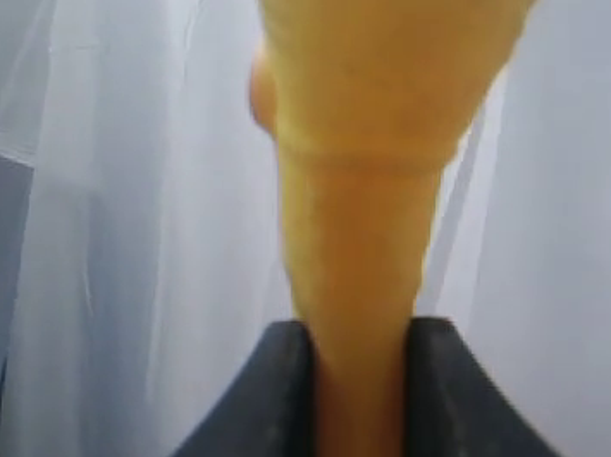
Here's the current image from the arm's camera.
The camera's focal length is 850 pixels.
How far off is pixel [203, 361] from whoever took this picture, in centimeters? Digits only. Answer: 63.3
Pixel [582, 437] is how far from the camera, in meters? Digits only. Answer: 0.497
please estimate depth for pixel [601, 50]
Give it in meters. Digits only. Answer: 0.496
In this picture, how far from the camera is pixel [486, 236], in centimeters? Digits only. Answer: 52.5
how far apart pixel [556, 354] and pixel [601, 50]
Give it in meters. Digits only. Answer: 0.185
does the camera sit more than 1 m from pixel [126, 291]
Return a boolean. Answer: False
